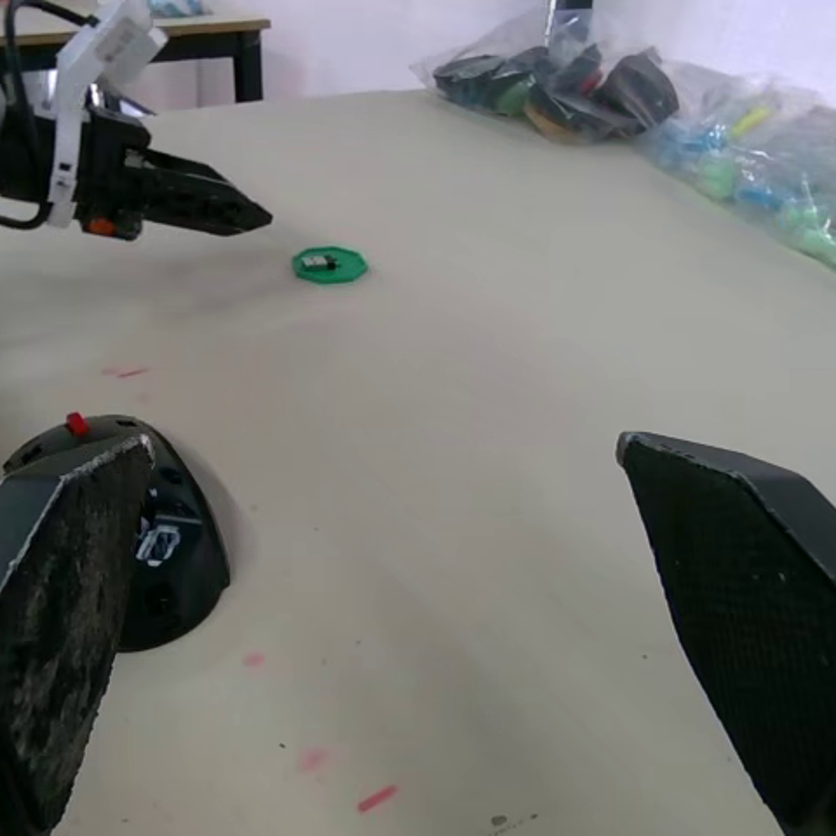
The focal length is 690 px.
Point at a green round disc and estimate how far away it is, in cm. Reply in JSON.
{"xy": [323, 265], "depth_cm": 42.7}
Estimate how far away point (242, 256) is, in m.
0.446
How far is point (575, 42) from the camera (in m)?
0.785
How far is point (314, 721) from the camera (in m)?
0.192
